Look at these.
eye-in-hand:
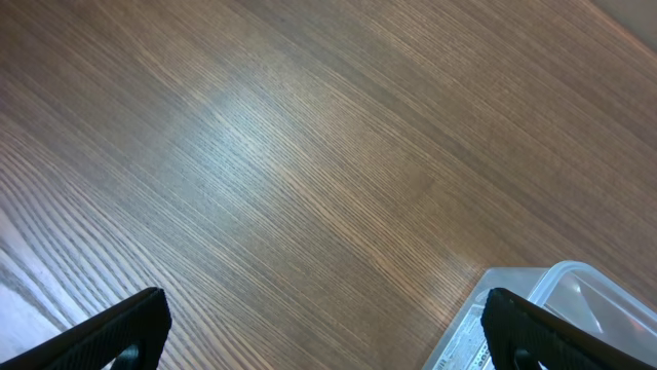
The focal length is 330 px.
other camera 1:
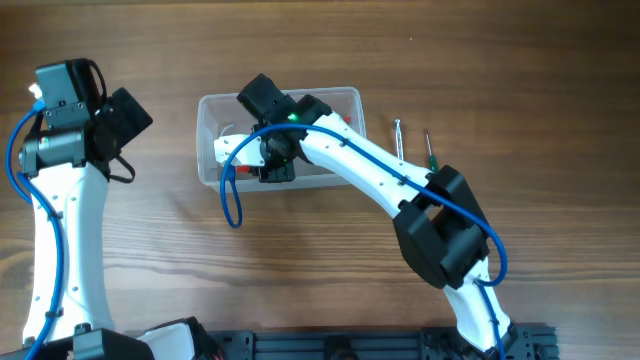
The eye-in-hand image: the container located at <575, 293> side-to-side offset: 235mm right.
